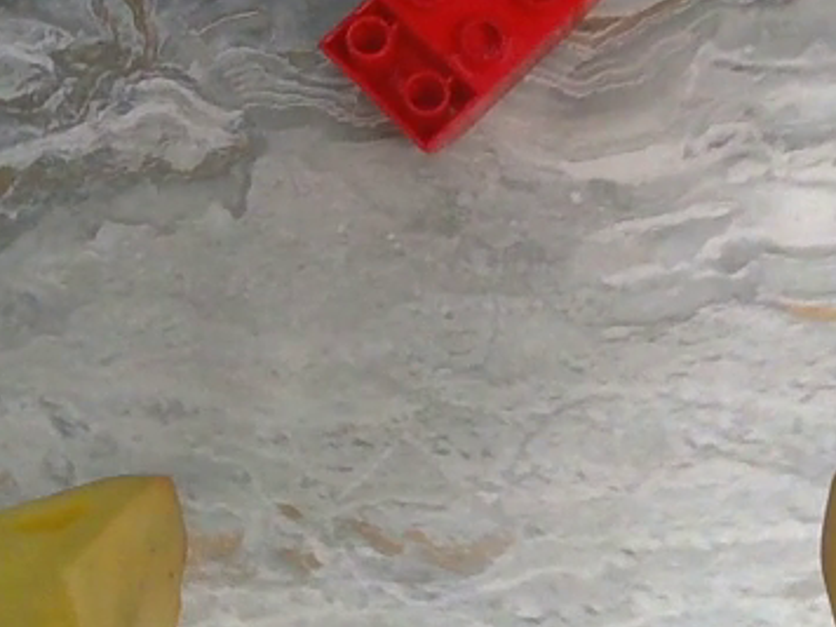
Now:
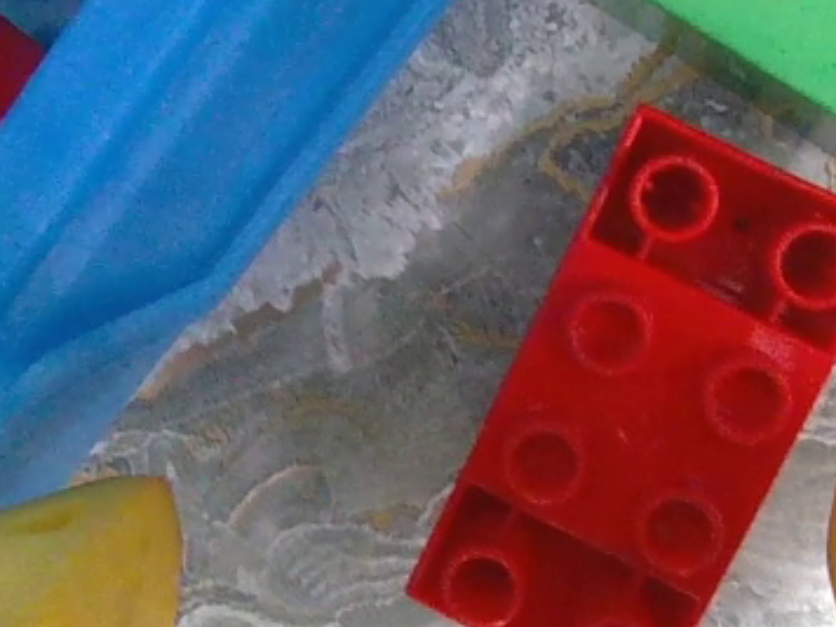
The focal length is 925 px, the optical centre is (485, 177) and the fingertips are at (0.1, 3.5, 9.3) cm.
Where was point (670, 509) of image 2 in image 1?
[483, 26]
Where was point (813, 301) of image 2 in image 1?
out of view
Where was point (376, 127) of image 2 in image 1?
out of view
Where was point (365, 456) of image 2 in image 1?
[301, 19]
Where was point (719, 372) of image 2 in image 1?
out of view
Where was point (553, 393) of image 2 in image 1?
out of view
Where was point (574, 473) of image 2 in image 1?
out of view
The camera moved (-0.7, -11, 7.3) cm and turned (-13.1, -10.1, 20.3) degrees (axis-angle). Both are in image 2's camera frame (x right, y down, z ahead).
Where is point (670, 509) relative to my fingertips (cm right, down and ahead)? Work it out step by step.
Match in image 1: (483, 26)
Lens distortion: small
With the camera's turn undone = (483, 26) rotated by (13.1, 10.1, -20.3) degrees = (554, -221)
Disparity in y = -221 - 509 = -730 px
Pixels from centre = -221 - 177 = -398 px
Depth = (focal length * move down - pixels from centre * move ahead) / disparity = (925 * (-11) - (-398) * 7.3) / (-730) = (-10175 - (-2905.4)) / (-730) = -7269.6 / (-730) = 10.0 cm
Right of the camera = (x - centre x) * depth / focal length = (670 - 485) * 10.0 / 925 = 2.0 cm
Down from the camera = (y - centre y) * depth / focal length = (509 - 177) * 10.0 / 925 = 3.6 cm
From the fingertips = (right, down, depth) - fingertips = (2.0, 3.6, 10.0) - (0.1, 3.5, 9.3) = (1.9, 0.1, 0.7) cm
Between the fingers? maybe
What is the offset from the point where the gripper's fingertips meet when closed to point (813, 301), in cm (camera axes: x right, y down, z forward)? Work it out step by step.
Match in image 1: out of view, so can't triangulate
Depth by eye: about 9.6 cm
Right of the camera = (x - centre x) * depth / focal length = (813 - 485) * 9.6 / 925 = 3.4 cm
Down from the camera = (y - centre y) * depth / focal length = (301 - 177) * 9.6 / 925 = 1.3 cm
From the fingertips = (right, down, depth) - fingertips = (3.4, 1.3, 9.6) - (0.1, 3.5, 9.3) = (3.3, -2.2, 0.3) cm
Between the fingers? no
